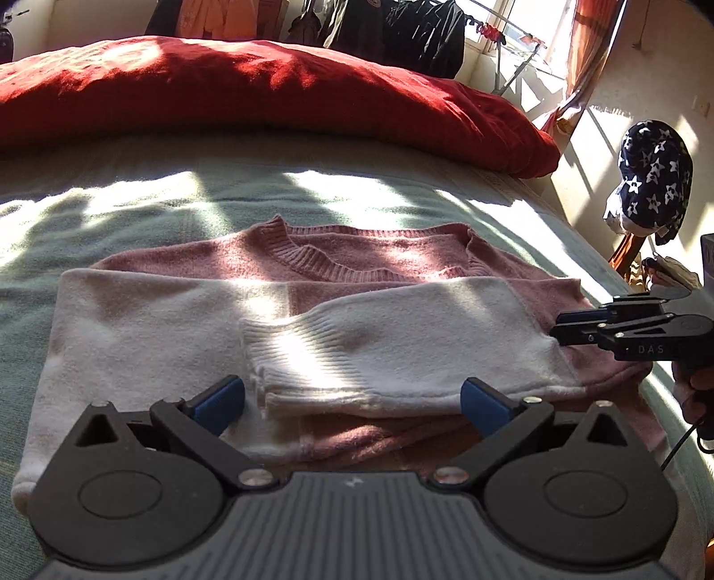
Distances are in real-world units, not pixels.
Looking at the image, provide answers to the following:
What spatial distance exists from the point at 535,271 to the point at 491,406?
0.286 metres

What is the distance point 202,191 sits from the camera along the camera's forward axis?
301 millimetres

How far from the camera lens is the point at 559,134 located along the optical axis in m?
1.471

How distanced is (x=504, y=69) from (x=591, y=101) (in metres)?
0.834

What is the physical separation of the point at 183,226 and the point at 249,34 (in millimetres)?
1455

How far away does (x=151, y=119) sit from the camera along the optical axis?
0.358m

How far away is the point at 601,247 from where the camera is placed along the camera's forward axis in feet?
4.277

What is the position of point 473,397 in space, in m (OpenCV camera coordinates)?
(0.049, 0.040, 0.127)

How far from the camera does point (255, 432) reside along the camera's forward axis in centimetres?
12.8

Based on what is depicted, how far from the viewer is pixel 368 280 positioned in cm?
24.3

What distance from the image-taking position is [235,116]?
0.412 metres

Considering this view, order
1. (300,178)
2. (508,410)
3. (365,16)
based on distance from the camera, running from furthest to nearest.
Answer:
(365,16)
(300,178)
(508,410)

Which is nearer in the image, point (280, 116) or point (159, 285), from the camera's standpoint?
point (159, 285)

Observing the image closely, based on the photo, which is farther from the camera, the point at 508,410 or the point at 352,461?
the point at 352,461

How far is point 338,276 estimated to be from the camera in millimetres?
242

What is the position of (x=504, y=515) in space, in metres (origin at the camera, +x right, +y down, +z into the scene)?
(0.027, 0.038, 0.045)

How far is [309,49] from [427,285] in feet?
2.341
